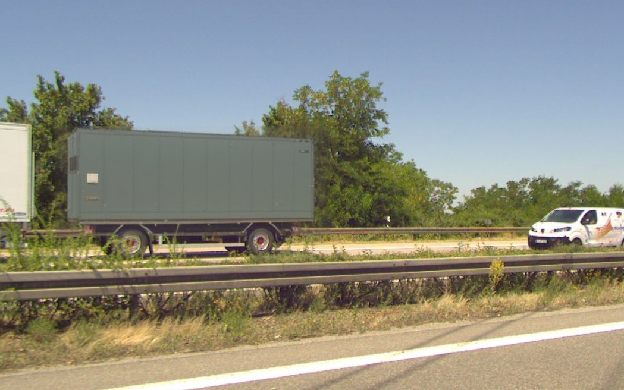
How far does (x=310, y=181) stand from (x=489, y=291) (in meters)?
11.8

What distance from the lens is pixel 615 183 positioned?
4819 cm

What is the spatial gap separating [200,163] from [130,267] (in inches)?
495

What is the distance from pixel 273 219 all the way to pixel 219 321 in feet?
44.8

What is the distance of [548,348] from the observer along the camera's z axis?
6455 millimetres

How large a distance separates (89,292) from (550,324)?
231 inches

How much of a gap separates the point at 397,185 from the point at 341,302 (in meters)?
28.7

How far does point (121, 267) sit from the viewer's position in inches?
266

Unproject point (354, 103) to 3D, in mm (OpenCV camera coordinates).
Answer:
(2639, -5526, 36795)

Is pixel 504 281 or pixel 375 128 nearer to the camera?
pixel 504 281

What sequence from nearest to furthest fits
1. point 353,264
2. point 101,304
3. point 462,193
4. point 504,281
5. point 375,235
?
point 101,304, point 353,264, point 504,281, point 375,235, point 462,193

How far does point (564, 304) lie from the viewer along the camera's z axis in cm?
971

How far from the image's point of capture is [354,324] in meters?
7.63

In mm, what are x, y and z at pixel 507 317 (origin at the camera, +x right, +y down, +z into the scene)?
(2780, 1670, 8251)

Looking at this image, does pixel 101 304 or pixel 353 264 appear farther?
pixel 353 264

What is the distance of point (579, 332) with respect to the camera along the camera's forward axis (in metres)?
7.26

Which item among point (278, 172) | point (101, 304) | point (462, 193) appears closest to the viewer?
point (101, 304)

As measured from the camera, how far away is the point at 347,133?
34715 millimetres

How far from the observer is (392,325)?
7.76 m

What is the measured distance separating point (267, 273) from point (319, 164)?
1378 cm

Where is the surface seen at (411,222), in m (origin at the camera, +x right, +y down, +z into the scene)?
(6.27, 1.68, 36.98)

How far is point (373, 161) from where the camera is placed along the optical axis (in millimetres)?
35915

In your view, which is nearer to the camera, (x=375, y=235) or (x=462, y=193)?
(x=375, y=235)
